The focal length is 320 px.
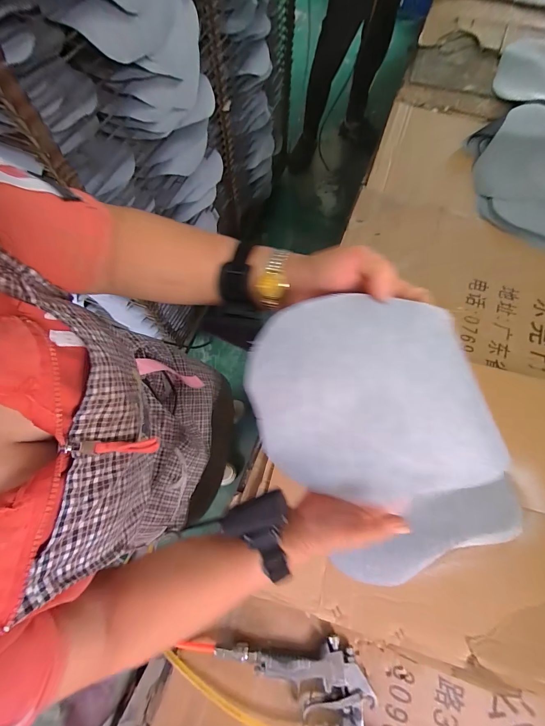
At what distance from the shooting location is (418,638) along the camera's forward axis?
0.471m

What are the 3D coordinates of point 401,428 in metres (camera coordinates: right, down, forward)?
(0.117, 0.059, 0.286)

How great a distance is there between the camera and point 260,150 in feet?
4.346

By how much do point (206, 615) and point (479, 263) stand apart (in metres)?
0.833

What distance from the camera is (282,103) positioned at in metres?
1.436

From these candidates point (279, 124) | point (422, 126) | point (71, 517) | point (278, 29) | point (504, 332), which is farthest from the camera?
point (279, 124)

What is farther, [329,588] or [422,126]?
[422,126]

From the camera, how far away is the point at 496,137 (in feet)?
2.737

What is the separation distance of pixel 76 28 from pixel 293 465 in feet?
2.391

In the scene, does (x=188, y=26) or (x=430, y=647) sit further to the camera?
(x=188, y=26)

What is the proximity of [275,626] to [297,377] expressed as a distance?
18.17 inches

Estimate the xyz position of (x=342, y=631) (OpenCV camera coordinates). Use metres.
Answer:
(0.106, 0.407, 0.482)

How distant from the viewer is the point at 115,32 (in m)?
0.530

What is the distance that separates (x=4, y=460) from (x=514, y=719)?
724 mm

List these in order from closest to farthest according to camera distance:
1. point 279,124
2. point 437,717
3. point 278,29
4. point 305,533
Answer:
point 305,533 < point 437,717 < point 278,29 < point 279,124

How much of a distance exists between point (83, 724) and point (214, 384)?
1.050 m

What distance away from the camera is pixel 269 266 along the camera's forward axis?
0.306m

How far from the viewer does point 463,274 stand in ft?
2.357

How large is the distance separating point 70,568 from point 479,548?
23.04 inches

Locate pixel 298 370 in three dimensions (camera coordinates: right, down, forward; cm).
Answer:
(2.1, 0.7, 25.9)

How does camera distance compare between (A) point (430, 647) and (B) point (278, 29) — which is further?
(B) point (278, 29)

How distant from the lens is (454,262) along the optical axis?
2.395ft

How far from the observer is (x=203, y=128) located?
2.696 ft
